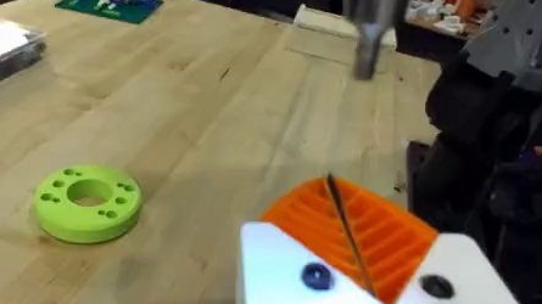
Operator: Compare the disc at column 87, row 202 with the spot at column 420, row 123: which one is closer to the camera?
(a) the disc at column 87, row 202 (b) the spot at column 420, row 123
Robot: (a) the disc at column 87, row 202
Operator: Compare the spot at column 90, row 162 with the spot at column 151, row 245: which one is closer to the camera?
(a) the spot at column 90, row 162 (b) the spot at column 151, row 245
Robot: (b) the spot at column 151, row 245
Operator: Compare the spot at column 102, row 144 with the spot at column 96, row 280: which one is closer to the camera?
(a) the spot at column 102, row 144 (b) the spot at column 96, row 280
Robot: (b) the spot at column 96, row 280
Operator: Compare the spot at column 126, row 271 with the spot at column 262, row 168: which one is closer to the camera?
(a) the spot at column 126, row 271 (b) the spot at column 262, row 168
Robot: (a) the spot at column 126, row 271
Operator: Taking depth into account, what's the distance between the spot at column 96, row 280 and the disc at column 87, row 202?
(a) 8.9 cm (b) 4.2 cm (c) 2.0 cm
Robot: (a) 8.9 cm
